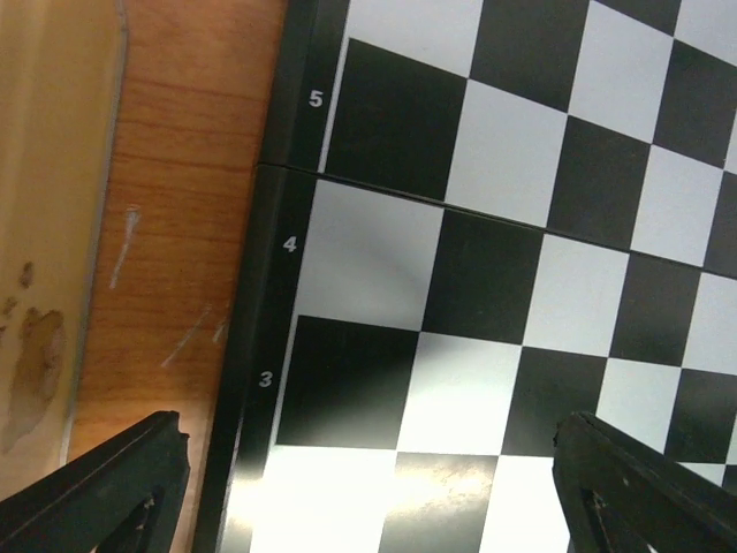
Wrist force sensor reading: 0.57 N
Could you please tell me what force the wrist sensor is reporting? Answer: The wrist force sensor is reporting 0.57 N.
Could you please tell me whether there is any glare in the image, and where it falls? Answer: Yes, near the bottom, left of centre.
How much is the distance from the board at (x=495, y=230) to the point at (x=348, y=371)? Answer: 5.3 centimetres
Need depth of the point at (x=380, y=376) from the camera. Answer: 11.3 centimetres
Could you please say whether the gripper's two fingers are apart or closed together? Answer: The two fingers are apart.
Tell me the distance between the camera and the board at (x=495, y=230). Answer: 12.0 centimetres
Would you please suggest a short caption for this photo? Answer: Empty chessboard on a wooden surface
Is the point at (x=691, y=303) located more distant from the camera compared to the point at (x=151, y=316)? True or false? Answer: true
